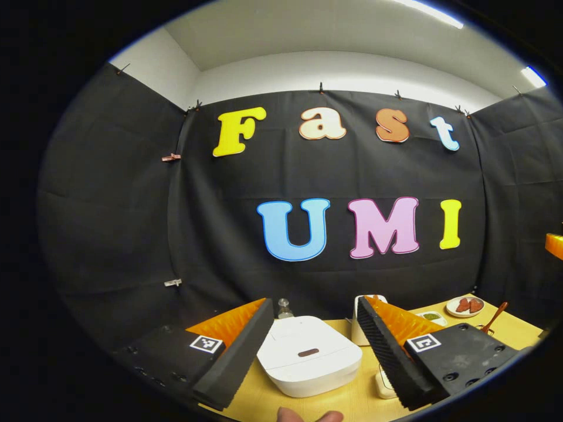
point (213, 215) z distance from camera (cm) = 88.8
point (175, 308) z distance from camera (cm) = 74.2
point (216, 147) z distance from camera (cm) = 93.7
point (317, 231) z distance from camera (cm) = 81.6
point (366, 111) z distance from camera (cm) = 82.4
point (274, 158) z distance from camera (cm) = 87.9
sensor-to-point (221, 162) distance (cm) = 91.7
